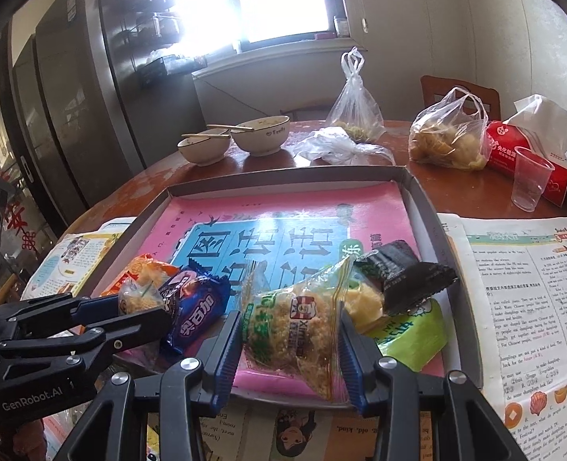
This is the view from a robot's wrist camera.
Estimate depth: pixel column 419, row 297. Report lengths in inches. About 4.5 inches
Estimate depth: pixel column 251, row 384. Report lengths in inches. About 4.7 inches
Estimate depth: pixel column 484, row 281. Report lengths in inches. About 5.7 inches
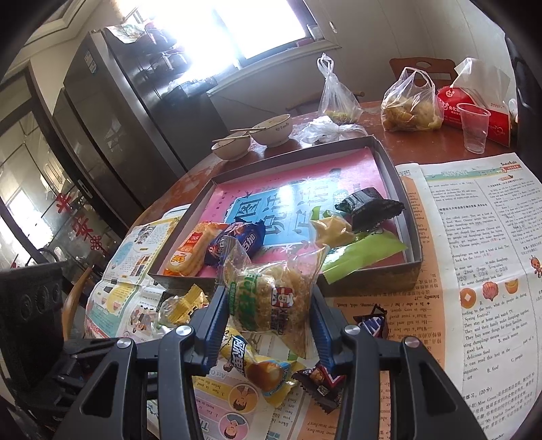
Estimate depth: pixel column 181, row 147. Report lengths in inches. About 36.9 inches
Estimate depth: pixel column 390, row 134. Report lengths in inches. About 12.6 inches
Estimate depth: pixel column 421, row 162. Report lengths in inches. About 9.1 inches
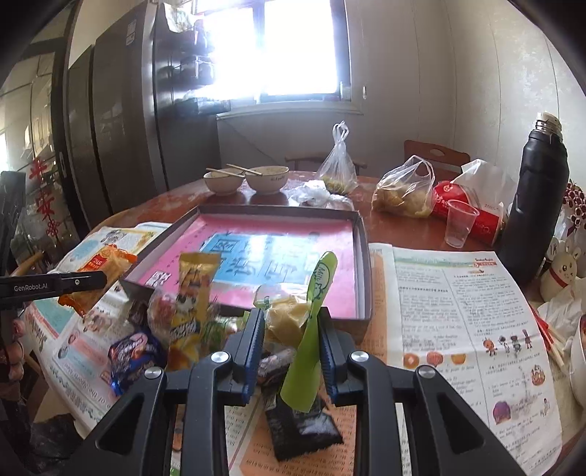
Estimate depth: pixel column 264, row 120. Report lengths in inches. About 47.6 inches
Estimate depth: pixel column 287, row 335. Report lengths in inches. About 4.5 inches
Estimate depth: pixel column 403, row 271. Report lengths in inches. About 11.1 inches
